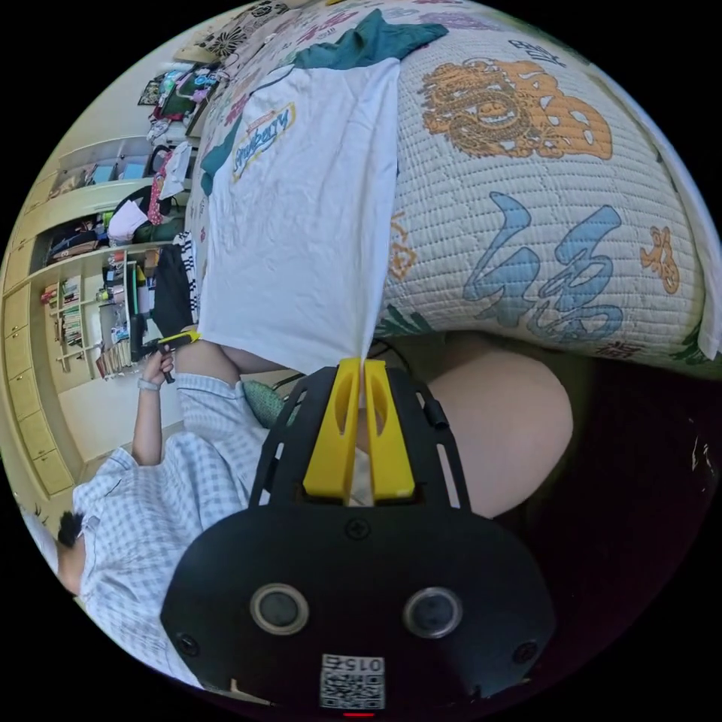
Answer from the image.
Prompt: The point at (207, 479) or the point at (463, 273): which one is farther away from the camera? Format: JSON
Response: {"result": "point at (207, 479)"}

Prompt: Who is nearer to the camera, the point at (512, 321) or the printed quilt seen at (527, 226)? Format: JSON
Response: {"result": "printed quilt seen at (527, 226)"}

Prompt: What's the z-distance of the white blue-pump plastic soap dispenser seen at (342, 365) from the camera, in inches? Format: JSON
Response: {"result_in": null}

